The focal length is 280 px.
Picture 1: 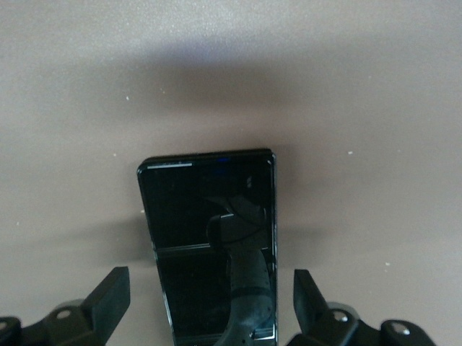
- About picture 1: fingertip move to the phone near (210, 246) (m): 0.002 to the left; 0.018 up; 0.000 forward
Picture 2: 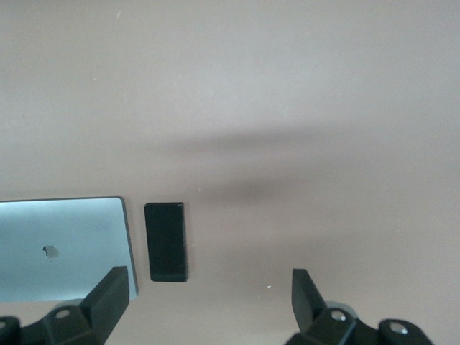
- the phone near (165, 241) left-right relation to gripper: left
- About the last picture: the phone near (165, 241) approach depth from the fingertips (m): 0.349
